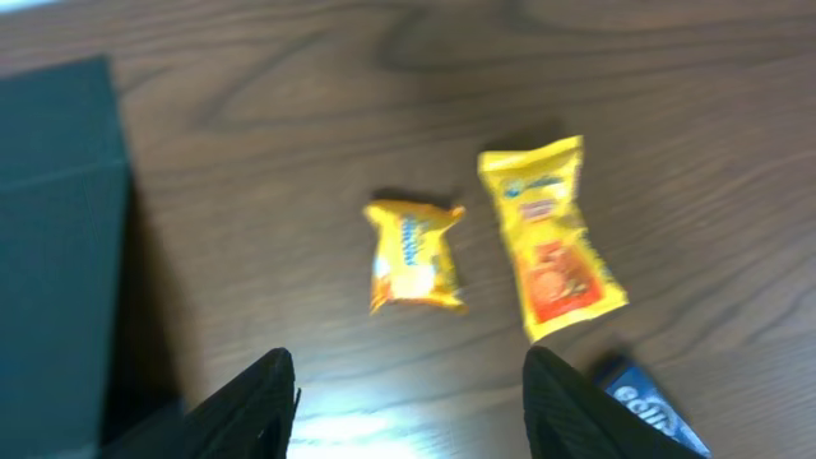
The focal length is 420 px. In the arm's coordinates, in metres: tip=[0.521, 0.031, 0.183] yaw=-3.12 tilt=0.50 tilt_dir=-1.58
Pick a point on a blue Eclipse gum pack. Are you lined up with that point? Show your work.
Blue Eclipse gum pack: at (627, 383)
Where the gripper would land: (400, 302)
Gap right in the image ≈ 0.148 m
Gap up in the image ≈ -0.052 m
Image right, in the arm's axes = (cos(yaw), sin(yaw)) = (cos(-3.12), sin(-3.12)) = (-1.000, -0.022)
Image up, in the arm's axes = (-sin(yaw), cos(yaw)) = (0.022, -1.000)
Move = gap right * image right + gap up * image up = 0.148 * (-1.000, -0.022) + (-0.052) * (0.022, -1.000) = (-0.149, 0.049) m
Goal = tip + move = (0.521, 0.031) + (-0.149, 0.049) = (0.372, 0.080) m
Distance to move = sqrt((-0.149)^2 + 0.049^2) = 0.157 m
Lined up (within 0.02 m)? 0.157 >= 0.02, so no
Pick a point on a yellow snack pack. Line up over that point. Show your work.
Yellow snack pack: at (570, 292)
Where the gripper would land: (400, 302)
Gap right in the image ≈ 0.110 m
Gap up in the image ≈ 0.007 m
Image right, in the arm's axes = (cos(yaw), sin(yaw)) = (cos(-3.12), sin(-3.12)) = (-1.000, -0.022)
Image up, in the arm's axes = (-sin(yaw), cos(yaw)) = (0.022, -1.000)
Move = gap right * image right + gap up * image up = 0.110 * (-1.000, -0.022) + 0.007 * (0.022, -1.000) = (-0.110, -0.009) m
Goal = tip + move = (0.521, 0.031) + (-0.110, -0.009) = (0.411, 0.022) m
Distance to move = sqrt((-0.110)^2 + (-0.009)^2) = 0.110 m
Already lined up (within 0.02 m)? 0.110 >= 0.02, so no
